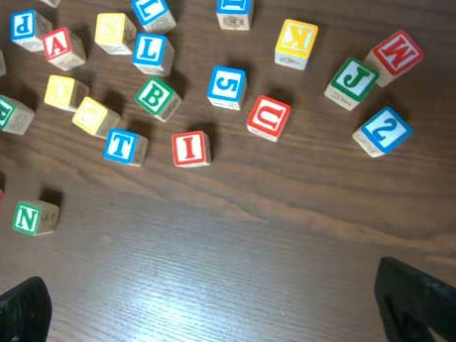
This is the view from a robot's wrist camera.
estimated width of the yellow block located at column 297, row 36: 29 mm.
